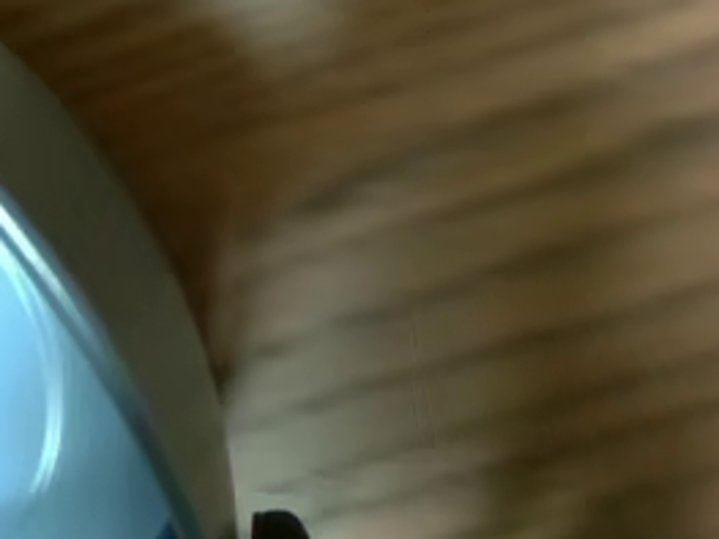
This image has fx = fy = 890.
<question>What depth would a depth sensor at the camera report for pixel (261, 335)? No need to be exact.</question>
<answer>0.13m</answer>
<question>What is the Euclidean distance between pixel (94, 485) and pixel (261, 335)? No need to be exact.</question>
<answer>0.03m</answer>
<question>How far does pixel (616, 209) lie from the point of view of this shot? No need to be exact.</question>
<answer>0.12m</answer>
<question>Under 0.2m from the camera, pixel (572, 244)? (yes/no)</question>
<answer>yes</answer>
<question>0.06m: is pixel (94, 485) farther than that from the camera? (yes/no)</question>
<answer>yes</answer>
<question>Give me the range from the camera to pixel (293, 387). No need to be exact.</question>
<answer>0.13m</answer>
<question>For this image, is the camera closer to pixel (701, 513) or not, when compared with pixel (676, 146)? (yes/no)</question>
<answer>no</answer>
